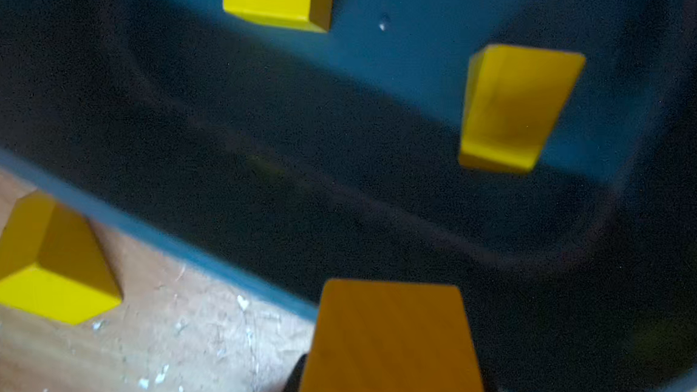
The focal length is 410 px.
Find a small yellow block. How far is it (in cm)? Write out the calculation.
Location: (520, 82)
Endpoints: (515, 172), (528, 47)
Size in the image = √((528 − 515)² + (172 − 47)²) = 126 px
True size ≈ 4.3 cm
Depth = focal length × true size / size in the image = 410 × 4.3 / 126 = 14.0 cm
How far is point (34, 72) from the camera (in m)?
0.14
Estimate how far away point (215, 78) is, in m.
0.17
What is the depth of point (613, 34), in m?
0.15
